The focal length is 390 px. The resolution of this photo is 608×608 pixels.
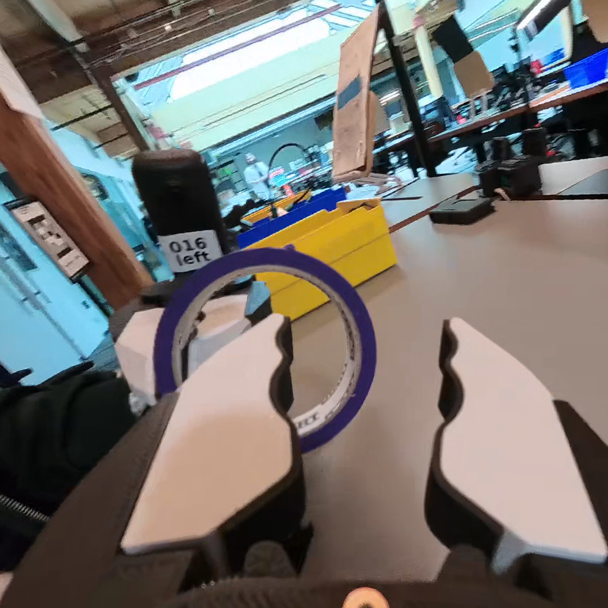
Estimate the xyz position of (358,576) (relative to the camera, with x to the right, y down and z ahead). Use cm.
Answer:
(2.9, 13.8, 18.5)

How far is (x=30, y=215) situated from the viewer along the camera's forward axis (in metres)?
1.636

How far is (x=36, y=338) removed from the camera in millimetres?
4595

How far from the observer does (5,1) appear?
4.639 meters

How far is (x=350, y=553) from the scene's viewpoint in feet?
0.650

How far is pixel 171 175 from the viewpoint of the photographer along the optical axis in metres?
0.271

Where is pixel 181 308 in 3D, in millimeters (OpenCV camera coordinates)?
(-48, 3, 175)

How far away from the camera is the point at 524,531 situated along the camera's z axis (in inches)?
2.20

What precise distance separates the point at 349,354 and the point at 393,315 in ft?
0.885

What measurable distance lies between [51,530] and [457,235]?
62.9cm

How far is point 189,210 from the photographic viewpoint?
28.5 centimetres

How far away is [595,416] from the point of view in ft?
0.637

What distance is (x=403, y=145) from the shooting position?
410.9 cm

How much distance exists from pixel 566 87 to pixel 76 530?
2.796 meters

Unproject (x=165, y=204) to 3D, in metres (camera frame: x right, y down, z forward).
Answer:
(-0.084, -0.062, 0.281)
